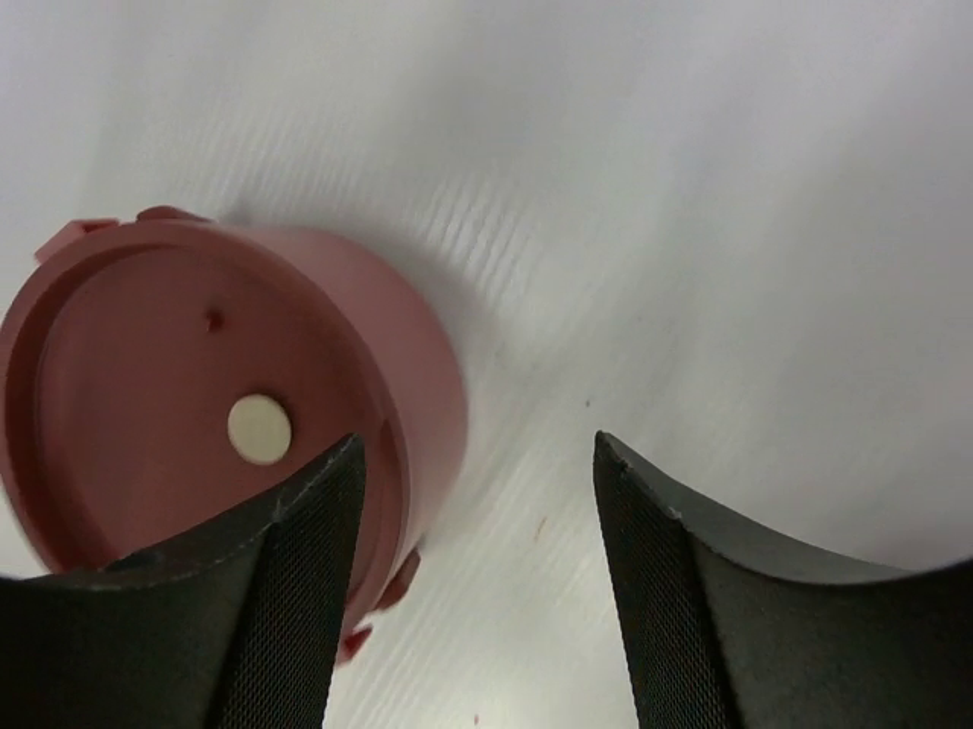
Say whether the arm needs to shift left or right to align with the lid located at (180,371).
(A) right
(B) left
(B) left
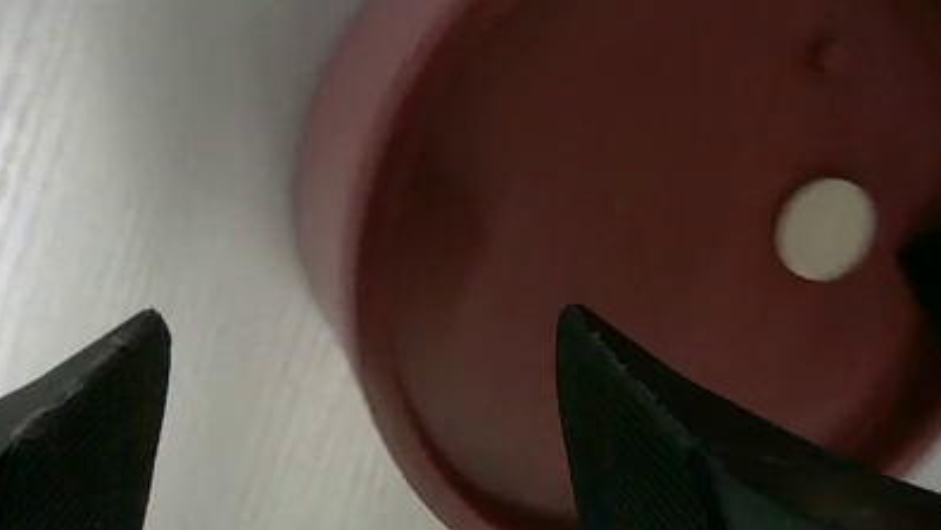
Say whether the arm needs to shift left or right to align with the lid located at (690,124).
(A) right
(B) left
(A) right
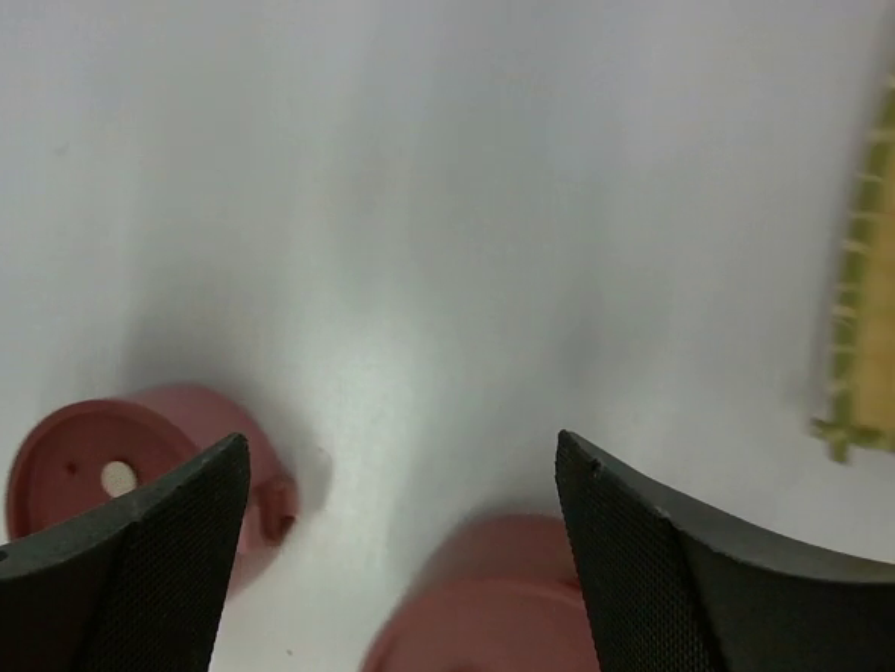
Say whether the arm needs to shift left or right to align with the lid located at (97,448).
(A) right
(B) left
(B) left
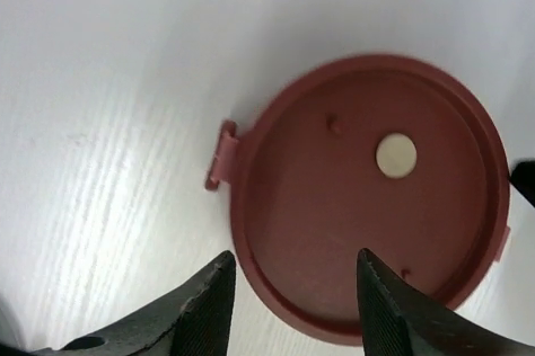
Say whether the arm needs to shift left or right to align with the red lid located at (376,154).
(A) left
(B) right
(B) right
